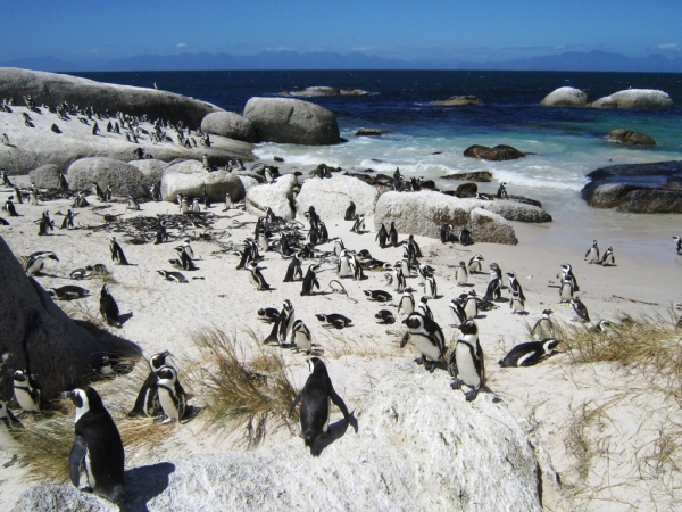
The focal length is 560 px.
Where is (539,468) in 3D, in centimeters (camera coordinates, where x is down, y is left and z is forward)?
(150, -140, 396)

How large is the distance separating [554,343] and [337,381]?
2.24 m

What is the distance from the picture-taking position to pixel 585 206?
1750 centimetres

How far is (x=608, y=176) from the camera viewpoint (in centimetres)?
2067

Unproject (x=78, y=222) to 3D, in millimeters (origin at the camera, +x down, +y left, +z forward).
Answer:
(-826, 6451, 13789)

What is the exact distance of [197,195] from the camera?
16734 millimetres

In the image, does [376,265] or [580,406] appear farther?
[376,265]

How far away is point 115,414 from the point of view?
4.80 metres

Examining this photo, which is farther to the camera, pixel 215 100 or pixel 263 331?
pixel 215 100

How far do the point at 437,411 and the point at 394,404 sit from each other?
30 cm

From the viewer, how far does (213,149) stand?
25.1 metres

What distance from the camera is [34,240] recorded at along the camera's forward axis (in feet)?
37.6

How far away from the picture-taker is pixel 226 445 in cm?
420

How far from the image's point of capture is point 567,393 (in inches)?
181

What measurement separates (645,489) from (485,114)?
142ft

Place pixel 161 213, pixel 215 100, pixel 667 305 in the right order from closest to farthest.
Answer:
pixel 667 305 → pixel 161 213 → pixel 215 100

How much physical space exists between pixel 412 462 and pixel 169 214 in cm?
1305

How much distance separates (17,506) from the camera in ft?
9.65

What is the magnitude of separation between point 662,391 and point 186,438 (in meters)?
3.70

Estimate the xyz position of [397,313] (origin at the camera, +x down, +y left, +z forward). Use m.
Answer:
(0.92, -0.90, 9.00)

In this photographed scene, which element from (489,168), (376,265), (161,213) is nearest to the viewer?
(376,265)

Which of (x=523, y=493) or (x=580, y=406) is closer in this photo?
(x=523, y=493)

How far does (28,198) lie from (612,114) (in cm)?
4045
